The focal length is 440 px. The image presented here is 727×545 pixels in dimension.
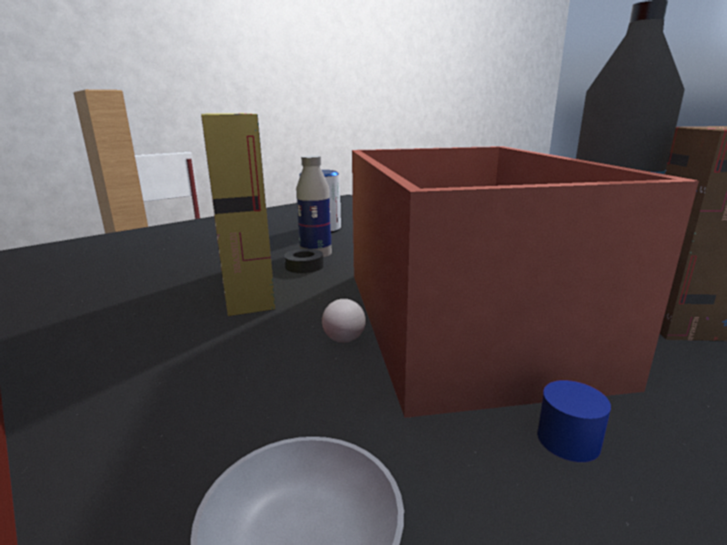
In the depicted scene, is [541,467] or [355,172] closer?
[541,467]

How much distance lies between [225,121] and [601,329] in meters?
0.378

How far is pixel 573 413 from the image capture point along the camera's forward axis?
0.910 feet

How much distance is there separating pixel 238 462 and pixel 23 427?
189 mm

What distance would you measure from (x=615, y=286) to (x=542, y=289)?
57 millimetres

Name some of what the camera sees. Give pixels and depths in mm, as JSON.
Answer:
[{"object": "bottle", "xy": [313, 206], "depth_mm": 653}, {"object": "ball", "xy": [343, 321], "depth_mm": 411}, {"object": "cylinder", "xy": [572, 421], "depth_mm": 276}]

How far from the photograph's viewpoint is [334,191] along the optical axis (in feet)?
2.606

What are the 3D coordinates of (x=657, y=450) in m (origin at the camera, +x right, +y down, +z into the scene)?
(0.199, 0.120, 0.295)

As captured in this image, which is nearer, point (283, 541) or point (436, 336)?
point (283, 541)

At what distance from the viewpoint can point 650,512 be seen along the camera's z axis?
0.249m

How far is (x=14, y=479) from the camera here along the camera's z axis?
277mm

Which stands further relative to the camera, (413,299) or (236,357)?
(236,357)

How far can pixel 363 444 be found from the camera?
0.992 ft

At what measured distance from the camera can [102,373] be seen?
387 mm

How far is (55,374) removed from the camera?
38.7 centimetres

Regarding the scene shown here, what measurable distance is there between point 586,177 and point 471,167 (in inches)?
7.45

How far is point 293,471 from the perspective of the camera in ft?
0.878

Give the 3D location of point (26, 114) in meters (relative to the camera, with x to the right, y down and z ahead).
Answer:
(-1.747, -0.818, 2.263)
